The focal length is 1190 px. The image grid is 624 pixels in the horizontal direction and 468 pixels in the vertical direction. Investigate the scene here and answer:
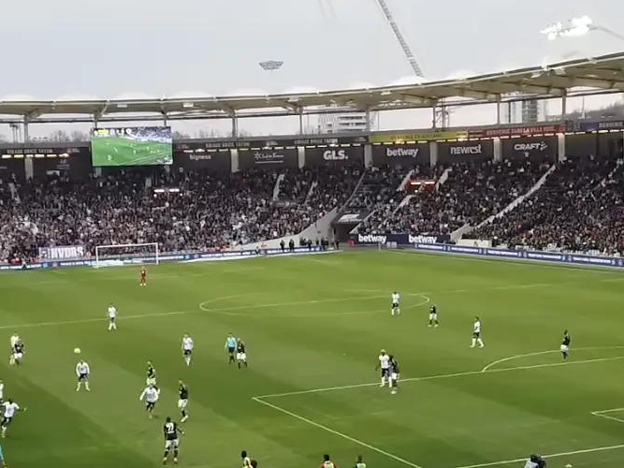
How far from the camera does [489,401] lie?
34084mm

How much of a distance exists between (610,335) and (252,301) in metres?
19.6

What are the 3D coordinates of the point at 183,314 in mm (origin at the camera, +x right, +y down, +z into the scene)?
(-5880, 3674, 54419)

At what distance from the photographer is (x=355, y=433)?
99.9 feet

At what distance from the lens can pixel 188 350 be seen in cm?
4046

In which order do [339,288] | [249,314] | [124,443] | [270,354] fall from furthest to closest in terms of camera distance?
1. [339,288]
2. [249,314]
3. [270,354]
4. [124,443]

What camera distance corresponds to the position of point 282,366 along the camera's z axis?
39925 millimetres

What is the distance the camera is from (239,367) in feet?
131

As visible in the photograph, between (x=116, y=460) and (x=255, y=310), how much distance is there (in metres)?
27.6

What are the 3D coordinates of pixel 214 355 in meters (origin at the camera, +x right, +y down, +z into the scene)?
(-3.49, 4.34, 42.47)

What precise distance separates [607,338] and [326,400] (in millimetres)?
14401

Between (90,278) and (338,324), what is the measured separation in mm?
28609

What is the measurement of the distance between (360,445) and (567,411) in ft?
21.6

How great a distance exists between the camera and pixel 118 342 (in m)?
46.0

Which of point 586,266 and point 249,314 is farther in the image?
point 586,266

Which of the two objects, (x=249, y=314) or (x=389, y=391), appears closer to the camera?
(x=389, y=391)

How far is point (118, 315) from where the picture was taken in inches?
2136

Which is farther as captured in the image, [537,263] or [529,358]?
[537,263]

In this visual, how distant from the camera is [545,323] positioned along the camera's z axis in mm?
48782

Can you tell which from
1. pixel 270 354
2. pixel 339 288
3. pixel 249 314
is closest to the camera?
pixel 270 354

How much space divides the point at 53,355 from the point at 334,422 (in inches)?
605

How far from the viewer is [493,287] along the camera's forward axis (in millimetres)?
62484

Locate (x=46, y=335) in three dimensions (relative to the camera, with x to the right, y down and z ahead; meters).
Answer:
(-10.90, 4.16, 48.44)
